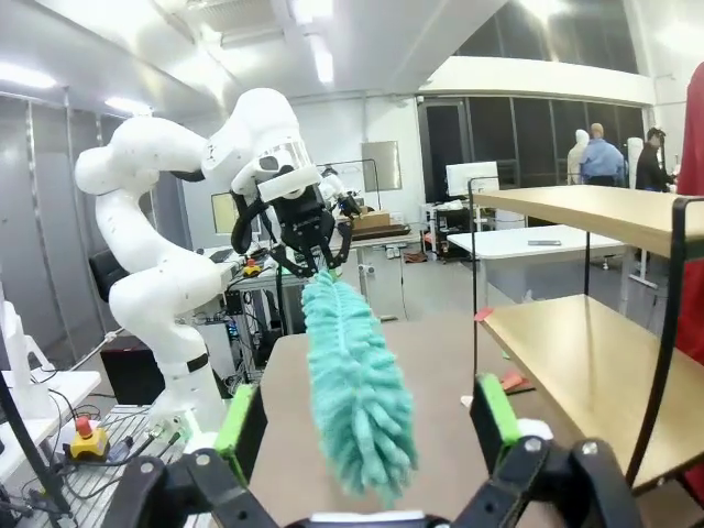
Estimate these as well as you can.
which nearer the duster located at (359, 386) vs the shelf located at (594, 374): The duster
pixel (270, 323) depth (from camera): 265.8 cm
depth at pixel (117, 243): 73.5 cm
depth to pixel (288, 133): 56.9 cm
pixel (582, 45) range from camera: 553.7 cm
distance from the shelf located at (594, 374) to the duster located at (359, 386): 27.6 cm
